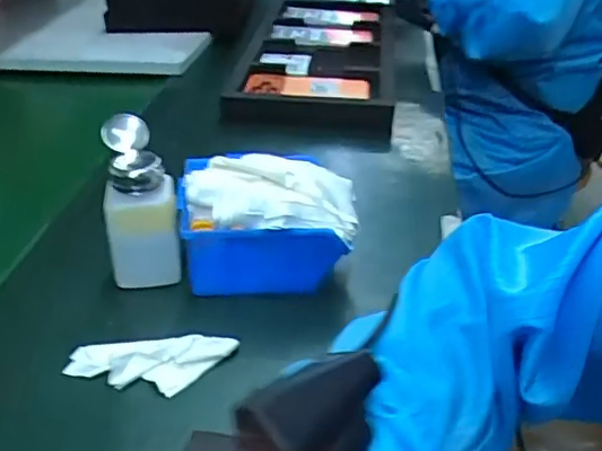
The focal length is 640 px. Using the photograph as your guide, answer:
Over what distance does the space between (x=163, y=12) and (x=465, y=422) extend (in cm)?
81.4

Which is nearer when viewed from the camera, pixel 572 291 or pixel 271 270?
pixel 572 291

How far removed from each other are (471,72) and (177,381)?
699mm

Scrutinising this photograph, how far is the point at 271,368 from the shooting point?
0.462 m

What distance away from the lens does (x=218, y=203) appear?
0.477m

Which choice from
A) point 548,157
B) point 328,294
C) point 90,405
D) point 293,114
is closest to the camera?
point 90,405

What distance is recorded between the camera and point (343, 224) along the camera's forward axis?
0.492 metres

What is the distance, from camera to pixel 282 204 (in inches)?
18.64

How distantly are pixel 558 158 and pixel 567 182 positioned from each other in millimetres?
46

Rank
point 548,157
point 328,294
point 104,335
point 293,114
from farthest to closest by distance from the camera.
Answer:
point 548,157 → point 293,114 → point 328,294 → point 104,335

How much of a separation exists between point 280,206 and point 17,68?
2.013 ft

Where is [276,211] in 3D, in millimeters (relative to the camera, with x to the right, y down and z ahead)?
(-18, -10, 470)

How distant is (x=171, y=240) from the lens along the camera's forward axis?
485 millimetres

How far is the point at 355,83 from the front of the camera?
0.847 meters

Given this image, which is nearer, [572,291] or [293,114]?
[572,291]

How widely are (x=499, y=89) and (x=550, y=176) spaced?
18.6 centimetres

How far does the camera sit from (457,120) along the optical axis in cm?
101.6

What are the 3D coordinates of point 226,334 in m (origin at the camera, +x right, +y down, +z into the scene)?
(-0.054, 0.079, 0.462)

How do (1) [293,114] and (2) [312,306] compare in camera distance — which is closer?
(2) [312,306]

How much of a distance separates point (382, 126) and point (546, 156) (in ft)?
1.429

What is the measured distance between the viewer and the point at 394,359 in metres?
0.318

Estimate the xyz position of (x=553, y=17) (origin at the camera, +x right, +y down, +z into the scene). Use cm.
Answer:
(35.9, -29.6, 90.5)

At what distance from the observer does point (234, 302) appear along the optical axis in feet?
1.628
